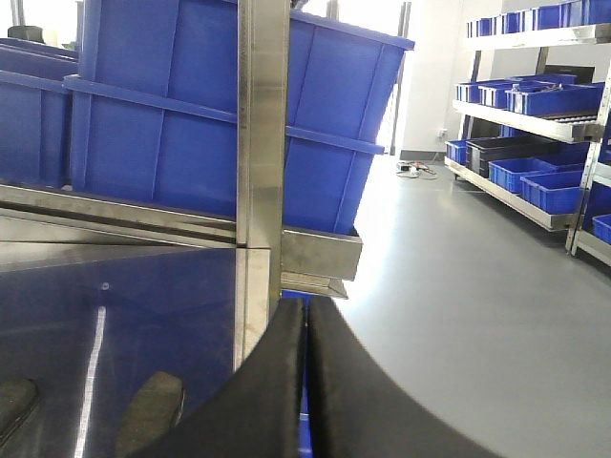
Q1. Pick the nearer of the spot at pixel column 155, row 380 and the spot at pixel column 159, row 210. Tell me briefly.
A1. Going with the spot at pixel column 155, row 380.

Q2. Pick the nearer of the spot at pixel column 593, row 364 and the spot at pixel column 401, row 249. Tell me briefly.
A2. Going with the spot at pixel column 593, row 364.

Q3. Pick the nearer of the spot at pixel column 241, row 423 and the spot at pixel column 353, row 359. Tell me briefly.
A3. Going with the spot at pixel column 241, row 423.

